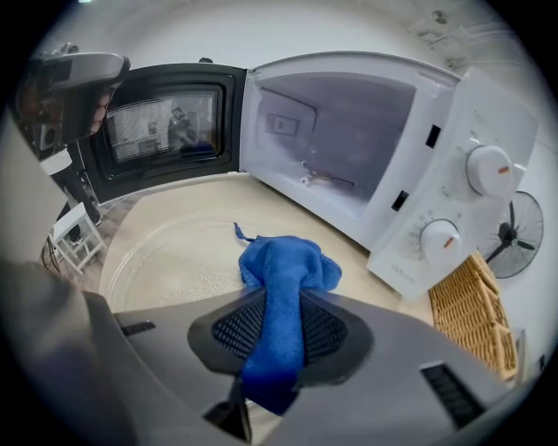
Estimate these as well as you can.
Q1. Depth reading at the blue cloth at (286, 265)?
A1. 11.0 cm.

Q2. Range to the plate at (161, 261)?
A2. 12.1 cm.

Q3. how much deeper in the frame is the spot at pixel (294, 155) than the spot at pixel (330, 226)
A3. 16.6 cm.

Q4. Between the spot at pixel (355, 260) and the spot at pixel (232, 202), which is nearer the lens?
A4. The spot at pixel (355, 260).

